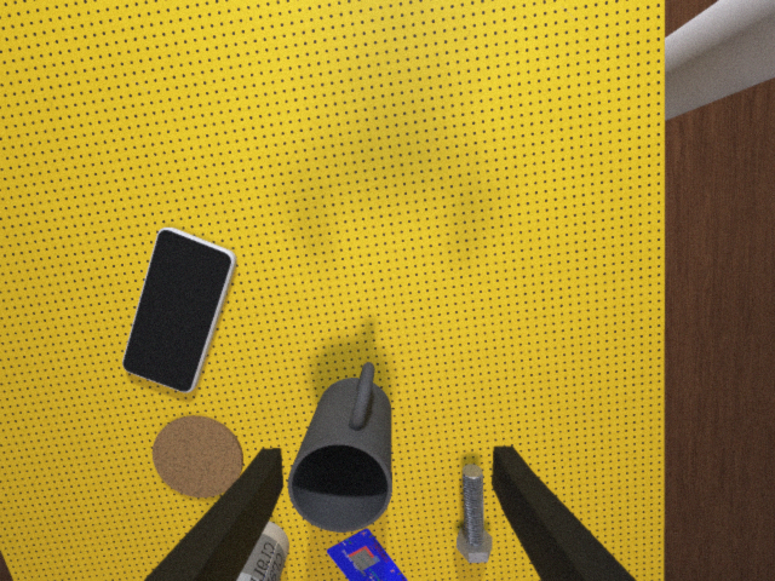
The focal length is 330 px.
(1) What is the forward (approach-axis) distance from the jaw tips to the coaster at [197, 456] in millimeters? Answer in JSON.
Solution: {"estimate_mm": 171}
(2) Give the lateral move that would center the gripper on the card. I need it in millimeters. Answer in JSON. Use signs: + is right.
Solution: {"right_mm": -24}
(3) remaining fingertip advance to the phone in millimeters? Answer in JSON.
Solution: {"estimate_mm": 163}
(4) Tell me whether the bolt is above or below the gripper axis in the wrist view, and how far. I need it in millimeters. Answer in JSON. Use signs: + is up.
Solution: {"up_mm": -171}
